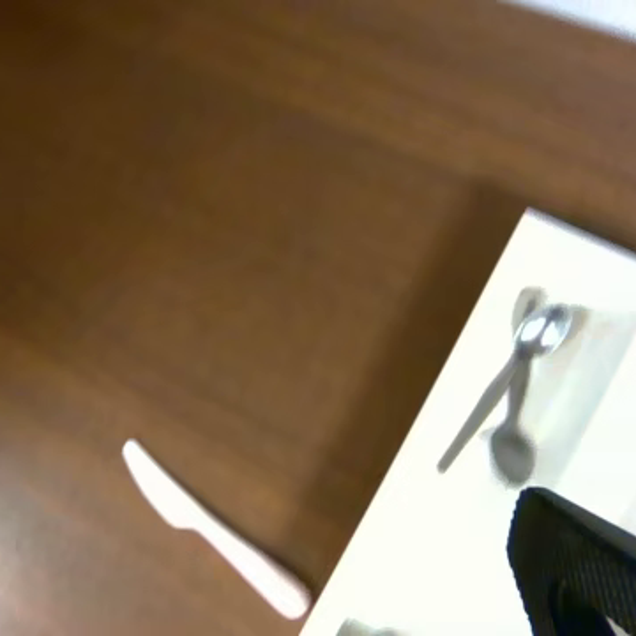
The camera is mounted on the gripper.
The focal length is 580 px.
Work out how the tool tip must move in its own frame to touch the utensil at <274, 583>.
2.2 centimetres right, 27.1 centimetres down, 20.8 centimetres forward

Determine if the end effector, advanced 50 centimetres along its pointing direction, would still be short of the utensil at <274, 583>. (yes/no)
no

